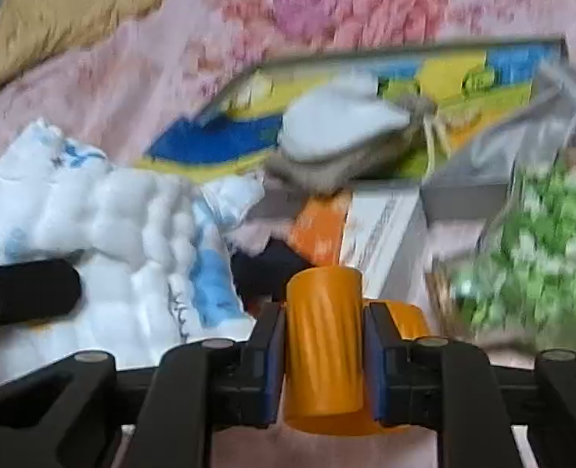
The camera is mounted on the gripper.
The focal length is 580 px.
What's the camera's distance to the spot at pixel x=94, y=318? The depth is 0.184 metres.
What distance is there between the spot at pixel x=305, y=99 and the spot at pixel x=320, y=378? I get 0.297 metres.
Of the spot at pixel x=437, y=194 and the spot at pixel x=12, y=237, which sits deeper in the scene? The spot at pixel x=437, y=194, it's more distant.
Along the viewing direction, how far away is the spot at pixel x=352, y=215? 0.358 metres or so.
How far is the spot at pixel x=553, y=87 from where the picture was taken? Its depth is about 0.351 metres.
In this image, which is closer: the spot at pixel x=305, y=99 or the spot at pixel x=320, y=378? Pretty sure it's the spot at pixel x=320, y=378.
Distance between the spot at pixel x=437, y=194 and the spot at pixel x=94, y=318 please Somewhere around 0.239 metres.
